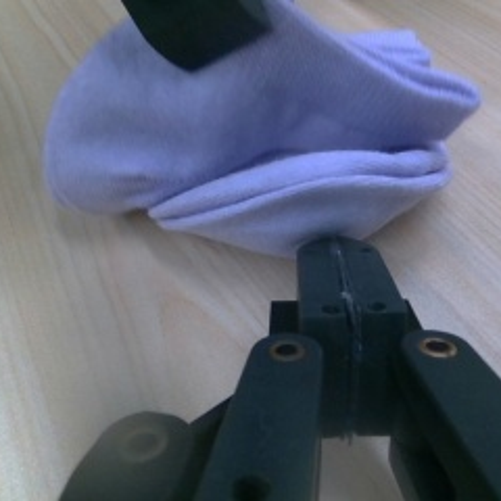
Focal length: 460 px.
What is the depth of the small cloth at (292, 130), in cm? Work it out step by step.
Actual span: about 8.9 cm
Edges: (70, 78), (448, 167)
Apparent span = sqrt((448 - 70)^2 + (167 - 78)^2) = 388 px
Distance = focal length * actual span / apparent span = 460 * 8.9 / 388 = 10.6 cm
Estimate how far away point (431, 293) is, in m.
0.113
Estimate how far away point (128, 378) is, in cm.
10.7
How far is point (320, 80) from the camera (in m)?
0.091
